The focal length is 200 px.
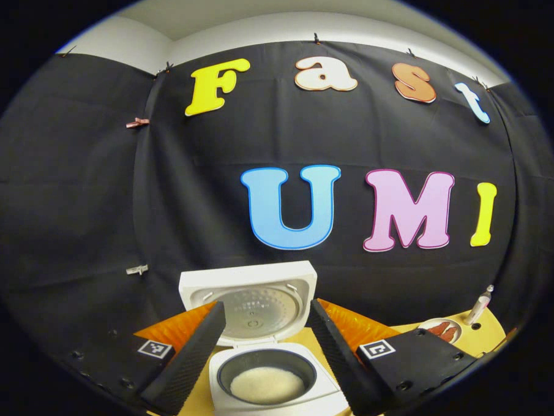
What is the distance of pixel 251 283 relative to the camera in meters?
0.272

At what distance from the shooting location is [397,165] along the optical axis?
1.775 ft

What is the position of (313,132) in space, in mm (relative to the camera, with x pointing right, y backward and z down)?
(123, -603, -285)

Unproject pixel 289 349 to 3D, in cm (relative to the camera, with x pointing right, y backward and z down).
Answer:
(3.5, -33.4, 36.3)

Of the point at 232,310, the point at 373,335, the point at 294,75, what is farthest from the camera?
the point at 294,75

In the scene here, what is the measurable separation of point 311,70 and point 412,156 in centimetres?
51.9

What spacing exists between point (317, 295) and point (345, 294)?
0.339ft

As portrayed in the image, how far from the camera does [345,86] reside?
553 millimetres

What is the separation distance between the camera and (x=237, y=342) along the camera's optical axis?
324 millimetres

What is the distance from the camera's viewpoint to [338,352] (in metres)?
0.072

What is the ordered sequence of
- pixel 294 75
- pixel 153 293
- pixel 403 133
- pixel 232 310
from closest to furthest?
pixel 232 310 < pixel 403 133 < pixel 294 75 < pixel 153 293

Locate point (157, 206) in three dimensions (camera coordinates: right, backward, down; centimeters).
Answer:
(-50.7, -71.9, -1.3)

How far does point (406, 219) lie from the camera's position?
1.795 feet

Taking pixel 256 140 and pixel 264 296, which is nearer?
pixel 264 296

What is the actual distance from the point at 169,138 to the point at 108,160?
292 millimetres

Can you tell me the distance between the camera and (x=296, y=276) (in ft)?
0.975

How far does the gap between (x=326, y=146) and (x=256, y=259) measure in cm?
50.2

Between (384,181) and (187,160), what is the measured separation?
2.365ft

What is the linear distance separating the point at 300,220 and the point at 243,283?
15.54 inches

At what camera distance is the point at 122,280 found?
22.65 inches

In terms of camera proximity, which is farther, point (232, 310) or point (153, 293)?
point (153, 293)

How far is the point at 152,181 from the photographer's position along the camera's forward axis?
0.715m

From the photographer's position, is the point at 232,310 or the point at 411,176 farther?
the point at 411,176
